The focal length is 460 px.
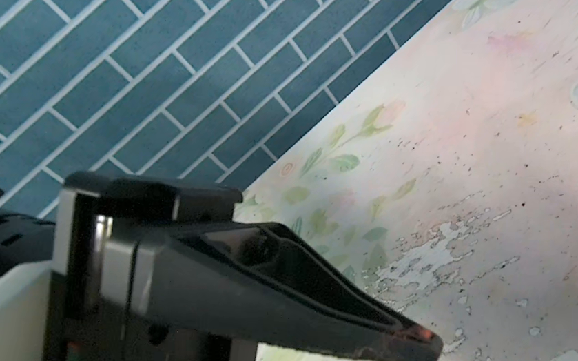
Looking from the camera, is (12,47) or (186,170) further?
(186,170)

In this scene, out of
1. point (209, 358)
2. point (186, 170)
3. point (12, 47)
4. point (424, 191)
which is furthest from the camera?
point (186, 170)

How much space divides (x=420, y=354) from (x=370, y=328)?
16mm

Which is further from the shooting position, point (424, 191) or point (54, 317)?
point (424, 191)

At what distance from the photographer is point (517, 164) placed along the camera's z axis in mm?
378

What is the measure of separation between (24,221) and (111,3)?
50.4cm

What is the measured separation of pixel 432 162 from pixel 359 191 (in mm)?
89

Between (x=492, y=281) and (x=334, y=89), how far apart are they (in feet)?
1.526

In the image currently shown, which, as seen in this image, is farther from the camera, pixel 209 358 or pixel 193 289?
pixel 209 358

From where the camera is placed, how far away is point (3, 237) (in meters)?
0.180

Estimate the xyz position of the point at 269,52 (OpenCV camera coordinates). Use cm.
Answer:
(-1.7, -16.3, 69.7)

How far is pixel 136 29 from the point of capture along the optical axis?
0.656 m

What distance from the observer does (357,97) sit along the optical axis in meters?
0.648

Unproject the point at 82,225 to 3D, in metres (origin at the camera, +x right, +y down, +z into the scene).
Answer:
(-0.052, 0.012, 0.140)

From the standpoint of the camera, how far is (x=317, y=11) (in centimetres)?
68.7

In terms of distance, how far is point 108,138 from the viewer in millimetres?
700

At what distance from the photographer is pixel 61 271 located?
13.9cm

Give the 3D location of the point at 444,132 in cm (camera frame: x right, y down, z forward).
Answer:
(16.6, -4.7, 47.6)

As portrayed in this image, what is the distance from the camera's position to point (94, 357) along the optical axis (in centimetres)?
13.3

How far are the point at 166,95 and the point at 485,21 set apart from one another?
1.399 feet

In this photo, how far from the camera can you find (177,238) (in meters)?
0.131

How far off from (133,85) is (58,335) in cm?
57.5

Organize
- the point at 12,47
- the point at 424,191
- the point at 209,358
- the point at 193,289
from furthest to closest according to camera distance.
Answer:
the point at 12,47, the point at 424,191, the point at 209,358, the point at 193,289
